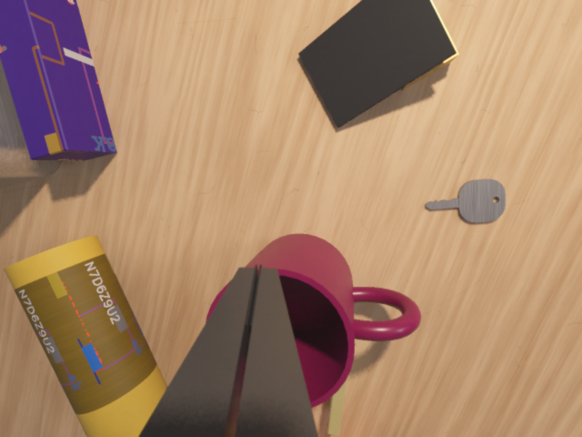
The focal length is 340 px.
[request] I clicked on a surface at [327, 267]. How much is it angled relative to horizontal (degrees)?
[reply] 90°.
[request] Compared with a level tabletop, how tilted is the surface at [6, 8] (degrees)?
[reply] 0°.
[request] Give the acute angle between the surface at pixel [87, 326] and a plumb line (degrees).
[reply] 46°.
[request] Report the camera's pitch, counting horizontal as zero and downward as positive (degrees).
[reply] 77°.
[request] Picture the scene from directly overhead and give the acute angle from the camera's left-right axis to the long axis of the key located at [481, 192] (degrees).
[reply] 6°.
